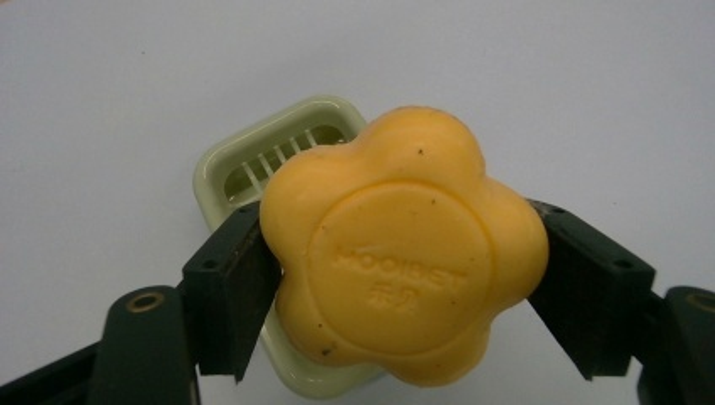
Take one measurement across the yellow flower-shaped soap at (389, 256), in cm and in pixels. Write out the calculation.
True size ≈ 5.1 cm
Endpoints: (290, 337), (488, 177)
Size in pixels = √((488 − 290)² + (337 − 177)²) = 255 px
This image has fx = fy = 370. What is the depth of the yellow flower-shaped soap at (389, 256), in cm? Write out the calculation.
Depth = focal length × true size ÷ size in pixels = 370 × 5.1 ÷ 255 = 7.4 cm
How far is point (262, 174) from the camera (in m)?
0.187
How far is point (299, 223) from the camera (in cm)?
7.0
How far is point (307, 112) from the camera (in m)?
0.179
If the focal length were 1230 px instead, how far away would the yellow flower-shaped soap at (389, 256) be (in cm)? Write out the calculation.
Depth = focal length × true size ÷ size in pixels = 1230 × 5.1 ÷ 255 = 24.6 cm
